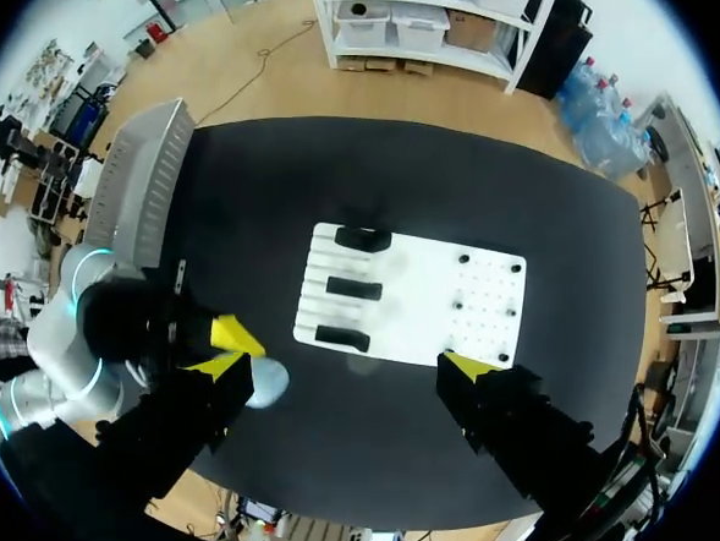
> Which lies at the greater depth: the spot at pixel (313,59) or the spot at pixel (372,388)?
the spot at pixel (313,59)
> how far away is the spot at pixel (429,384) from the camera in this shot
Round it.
12 inches
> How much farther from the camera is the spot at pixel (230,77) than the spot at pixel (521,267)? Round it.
42 inches
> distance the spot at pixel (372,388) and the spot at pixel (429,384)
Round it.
3 inches
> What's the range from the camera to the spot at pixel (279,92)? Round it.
51 inches
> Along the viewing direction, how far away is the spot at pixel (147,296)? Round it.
7 inches
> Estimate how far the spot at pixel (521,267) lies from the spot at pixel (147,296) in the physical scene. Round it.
17 inches
